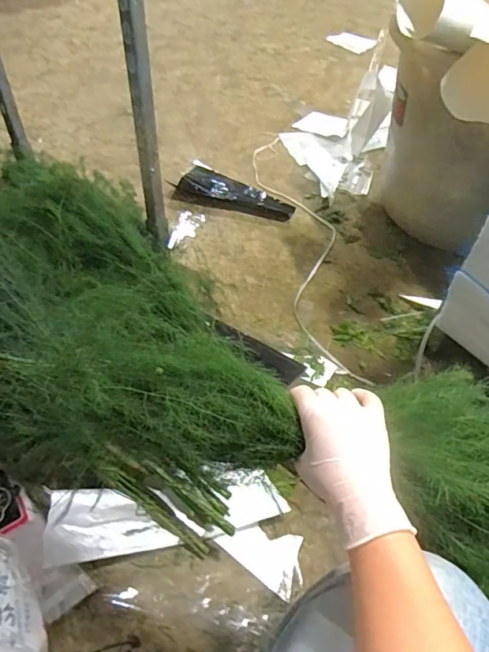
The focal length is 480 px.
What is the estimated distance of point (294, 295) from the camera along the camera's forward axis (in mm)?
1394

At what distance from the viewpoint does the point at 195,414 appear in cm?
46.4

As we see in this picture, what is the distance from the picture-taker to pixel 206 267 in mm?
1345

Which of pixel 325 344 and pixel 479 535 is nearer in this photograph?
pixel 479 535

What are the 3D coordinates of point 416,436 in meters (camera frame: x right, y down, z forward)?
(0.164, 0.105, 0.454)

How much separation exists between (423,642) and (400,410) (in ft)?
0.660

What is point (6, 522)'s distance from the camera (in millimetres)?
957

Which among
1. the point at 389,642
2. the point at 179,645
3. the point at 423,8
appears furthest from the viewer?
the point at 423,8

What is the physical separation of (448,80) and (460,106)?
58mm

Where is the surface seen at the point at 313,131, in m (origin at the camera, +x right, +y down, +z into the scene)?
(0.291, -0.821, 2.015)

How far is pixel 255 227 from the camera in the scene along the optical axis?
1594 mm

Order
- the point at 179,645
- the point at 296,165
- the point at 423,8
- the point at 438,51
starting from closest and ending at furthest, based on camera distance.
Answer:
the point at 179,645 → the point at 423,8 → the point at 438,51 → the point at 296,165

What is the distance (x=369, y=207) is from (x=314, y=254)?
0.325m

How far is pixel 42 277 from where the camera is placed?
3.321 ft

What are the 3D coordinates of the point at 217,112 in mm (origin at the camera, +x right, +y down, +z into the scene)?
(-118, -927, 2074)

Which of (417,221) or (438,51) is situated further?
(417,221)

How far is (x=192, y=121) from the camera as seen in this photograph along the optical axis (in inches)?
78.58

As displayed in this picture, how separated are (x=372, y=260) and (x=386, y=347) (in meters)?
0.356

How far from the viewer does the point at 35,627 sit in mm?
730

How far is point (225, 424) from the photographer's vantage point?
46.7 centimetres

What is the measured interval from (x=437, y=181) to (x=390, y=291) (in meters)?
0.342

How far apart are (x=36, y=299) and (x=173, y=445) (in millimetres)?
615

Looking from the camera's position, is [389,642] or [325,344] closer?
[389,642]
